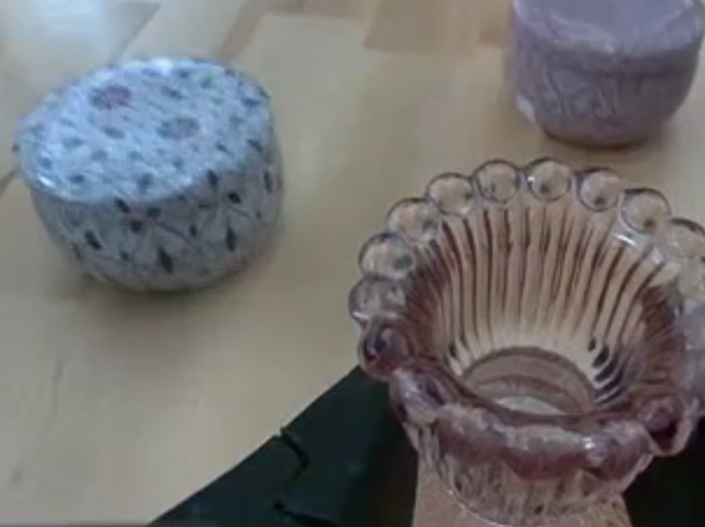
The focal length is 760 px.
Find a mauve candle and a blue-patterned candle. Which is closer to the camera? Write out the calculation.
Mauve candle: at (603, 50), depth ≈ 23.4 cm
Blue-patterned candle: at (150, 169), depth ≈ 18.0 cm
Comparison: 18.0 < 23.4
Closer to the camera: blue-patterned candle
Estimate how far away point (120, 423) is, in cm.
17.8
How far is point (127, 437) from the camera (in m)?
0.176
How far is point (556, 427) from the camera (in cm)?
7.8
